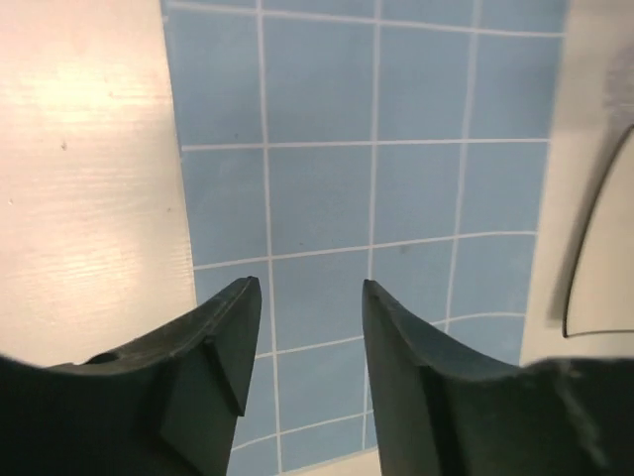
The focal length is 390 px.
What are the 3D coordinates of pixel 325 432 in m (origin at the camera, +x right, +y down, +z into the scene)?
(0.004, 0.174, 0.353)

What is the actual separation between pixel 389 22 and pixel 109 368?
280 mm

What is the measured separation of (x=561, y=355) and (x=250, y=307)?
1.413ft

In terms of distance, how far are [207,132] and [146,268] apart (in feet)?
0.329

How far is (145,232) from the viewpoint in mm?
255

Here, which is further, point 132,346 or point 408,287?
point 408,287

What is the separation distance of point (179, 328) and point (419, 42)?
0.268m

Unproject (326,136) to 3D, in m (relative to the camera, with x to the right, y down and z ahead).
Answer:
(0.004, -0.075, 0.275)

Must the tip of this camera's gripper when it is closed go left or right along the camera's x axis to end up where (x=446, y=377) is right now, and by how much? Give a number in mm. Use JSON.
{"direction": "right", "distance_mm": 22}

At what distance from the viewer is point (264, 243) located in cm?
28.3

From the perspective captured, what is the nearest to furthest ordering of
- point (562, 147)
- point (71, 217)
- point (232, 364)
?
1. point (232, 364)
2. point (71, 217)
3. point (562, 147)

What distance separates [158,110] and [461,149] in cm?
22.6

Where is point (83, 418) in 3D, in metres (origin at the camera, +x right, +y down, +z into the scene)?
(-0.029, 0.022, 0.047)

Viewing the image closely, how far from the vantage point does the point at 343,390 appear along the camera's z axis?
34.5 cm

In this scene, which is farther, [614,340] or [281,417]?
[614,340]

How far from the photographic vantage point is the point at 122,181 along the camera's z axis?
243 mm

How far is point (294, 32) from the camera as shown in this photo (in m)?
0.249

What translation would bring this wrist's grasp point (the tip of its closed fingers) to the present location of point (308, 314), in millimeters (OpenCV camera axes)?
(-6, 42, 162)

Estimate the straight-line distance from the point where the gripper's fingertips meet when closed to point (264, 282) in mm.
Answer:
148

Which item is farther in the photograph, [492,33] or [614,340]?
[614,340]

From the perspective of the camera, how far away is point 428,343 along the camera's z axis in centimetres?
8.5

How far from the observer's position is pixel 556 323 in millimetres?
410

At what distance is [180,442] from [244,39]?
237 millimetres

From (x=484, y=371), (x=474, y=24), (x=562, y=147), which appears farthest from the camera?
(x=562, y=147)

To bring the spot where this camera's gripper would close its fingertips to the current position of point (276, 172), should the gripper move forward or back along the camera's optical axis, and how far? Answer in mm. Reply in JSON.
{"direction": "forward", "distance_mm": 121}

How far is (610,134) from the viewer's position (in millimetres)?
357

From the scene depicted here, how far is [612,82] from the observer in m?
0.341
